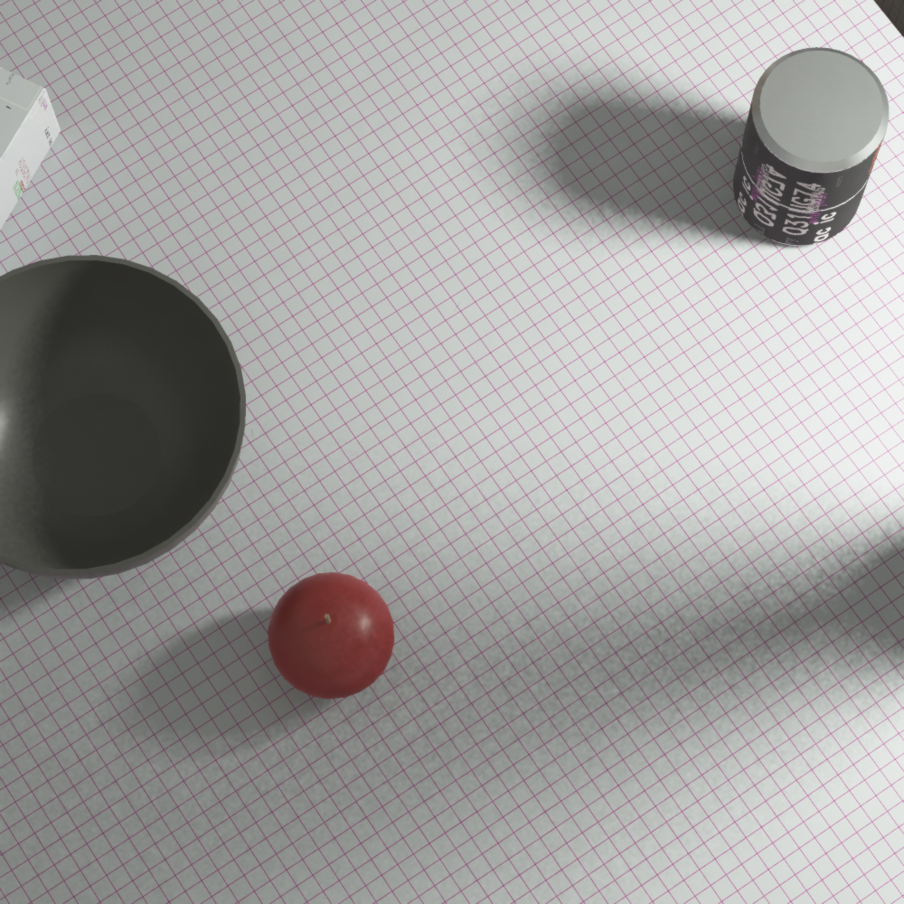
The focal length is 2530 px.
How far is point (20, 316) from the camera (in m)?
1.394
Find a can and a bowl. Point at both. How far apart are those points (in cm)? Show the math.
Can: at (809, 145), depth ~ 134.9 cm
Bowl: at (109, 416), depth ~ 141.7 cm
Offset in the image plane ~ 40.9 cm
Depth offset = 141.7 - 134.9 = 6.8 cm
Straight-line distance = sqrt(offset in the image plane**2 + depth offset**2) = sqrt(40.9**2 + 6.8**2) = 41.5 cm
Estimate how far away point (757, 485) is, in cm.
140.6
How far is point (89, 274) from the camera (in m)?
1.381
